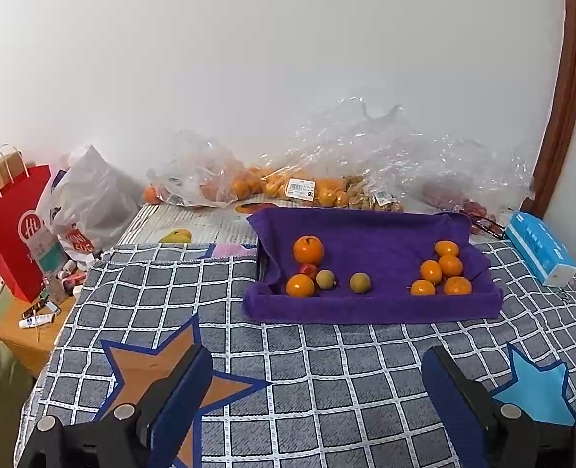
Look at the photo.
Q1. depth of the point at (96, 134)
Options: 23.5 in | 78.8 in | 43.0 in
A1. 23.5 in

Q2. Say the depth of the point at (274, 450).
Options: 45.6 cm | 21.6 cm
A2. 21.6 cm

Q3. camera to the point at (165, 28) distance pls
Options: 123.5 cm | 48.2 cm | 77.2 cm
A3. 48.2 cm

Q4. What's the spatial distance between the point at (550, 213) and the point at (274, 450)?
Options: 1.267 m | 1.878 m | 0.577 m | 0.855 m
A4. 0.855 m

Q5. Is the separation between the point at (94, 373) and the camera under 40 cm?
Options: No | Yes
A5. Yes

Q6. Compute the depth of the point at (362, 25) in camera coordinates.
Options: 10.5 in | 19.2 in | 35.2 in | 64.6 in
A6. 19.2 in

